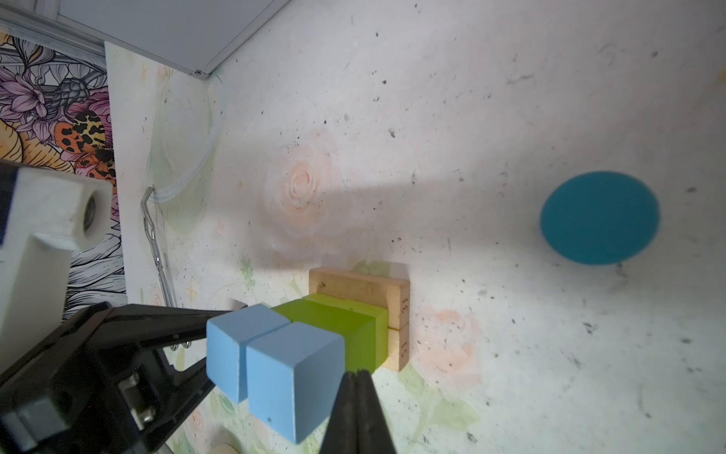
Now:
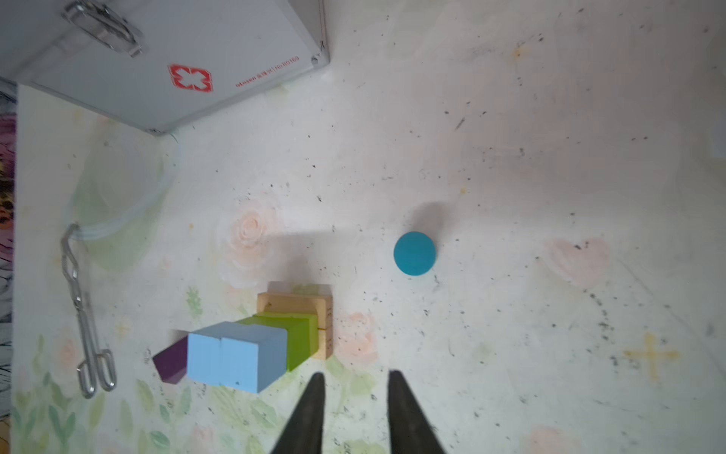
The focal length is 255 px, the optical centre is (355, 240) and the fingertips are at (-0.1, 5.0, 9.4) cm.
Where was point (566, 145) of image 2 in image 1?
out of view
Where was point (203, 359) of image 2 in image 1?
[225, 371]
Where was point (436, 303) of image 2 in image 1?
[617, 316]
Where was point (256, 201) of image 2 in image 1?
[307, 147]
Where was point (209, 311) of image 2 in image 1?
[262, 283]
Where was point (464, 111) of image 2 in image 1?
out of view
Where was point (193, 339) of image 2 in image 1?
[214, 336]
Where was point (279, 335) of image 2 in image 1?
[333, 346]
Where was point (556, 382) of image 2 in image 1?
out of view
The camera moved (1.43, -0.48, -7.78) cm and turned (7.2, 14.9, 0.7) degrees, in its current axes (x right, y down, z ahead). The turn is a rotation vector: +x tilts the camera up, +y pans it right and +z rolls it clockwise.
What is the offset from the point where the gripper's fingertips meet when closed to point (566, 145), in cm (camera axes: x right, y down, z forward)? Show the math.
Match in image 1: out of view, so can't triangulate
Depth by eye ≈ 17.8 cm
Right of the camera ≈ 14.8 cm
Down from the camera ≈ -6.3 cm
From the fingertips = (right, down, depth) - fingertips = (14.8, -6.3, 17.8) - (-0.1, 5.0, 9.4) = (14.9, -11.3, 8.4) cm
Between the fingers? no
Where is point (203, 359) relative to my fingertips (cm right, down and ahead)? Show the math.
Match in image 1: (225, 371)
Lens distortion: small
With the camera's turn undone = (225, 371) rotated by (-7.2, -14.9, -0.7) degrees = (110, 451)
Disparity in x = 110 - 203 = -93 px
Pixels from centre = 110 - 355 = -245 px
Depth = (focal length * move right - pixels from centre * move ahead) / disparity = (255 * 1.43 - (-245) * (-7.78)) / (-93) = (364.65 - 1906.1) / (-93) = -1541.45 / (-93) = 16.6 cm
Right of the camera ≈ -9.9 cm
Down from the camera ≈ 7.2 cm
From the fingertips = (right, down, depth) - fingertips = (-9.9, 7.2, 16.6) - (-0.1, 5.0, 9.4) = (-9.8, 2.2, 7.2) cm
Between the fingers? no
